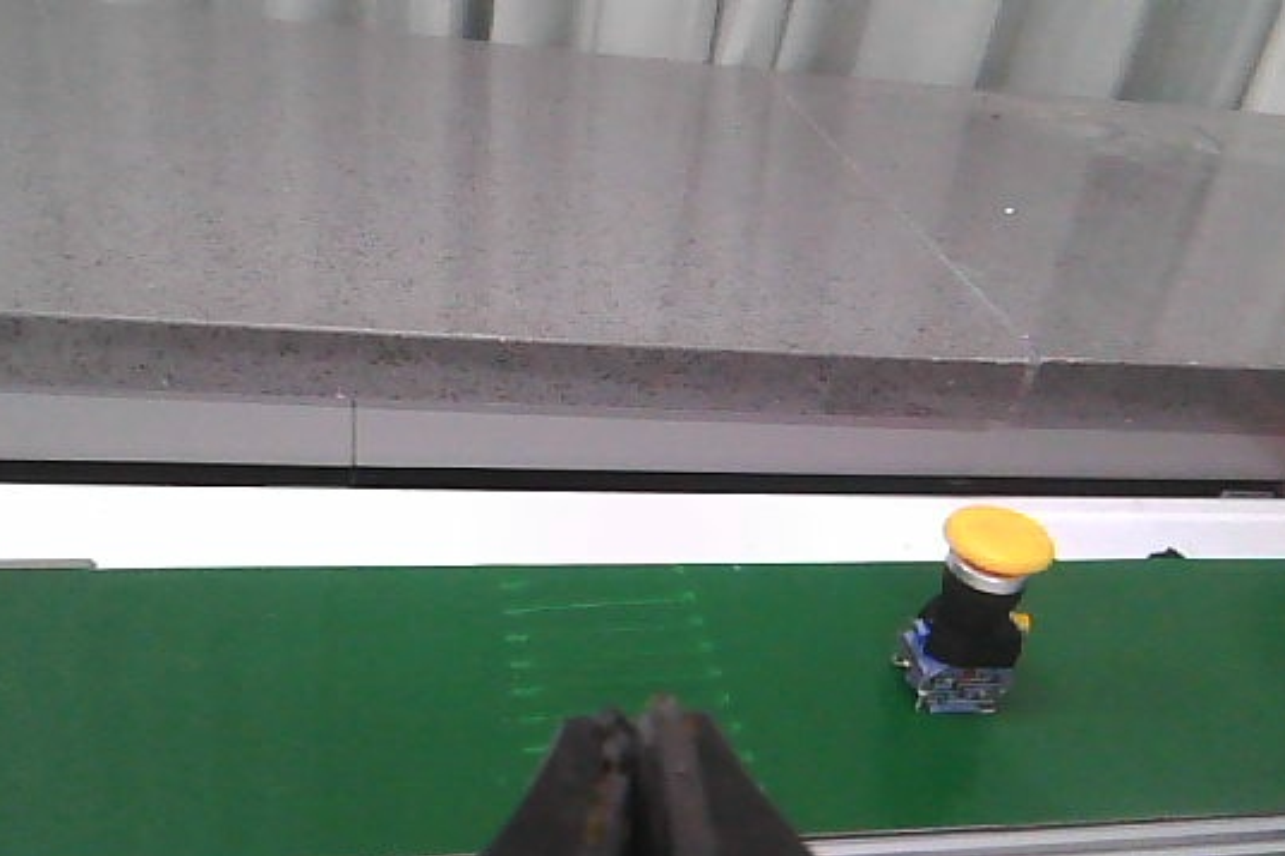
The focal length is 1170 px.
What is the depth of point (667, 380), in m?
0.632
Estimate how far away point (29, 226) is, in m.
0.636
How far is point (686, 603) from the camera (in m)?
0.477
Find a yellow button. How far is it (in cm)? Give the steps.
Location: (1000, 540)
Endpoints: (950, 541), (1051, 541)
Span in pixels = 1051 - 950 = 101 px
Physical span ≈ 3.6 cm
Depth = focal length * physical span / span in pixels = 1170 * 3.6 / 101 = 41.7 cm
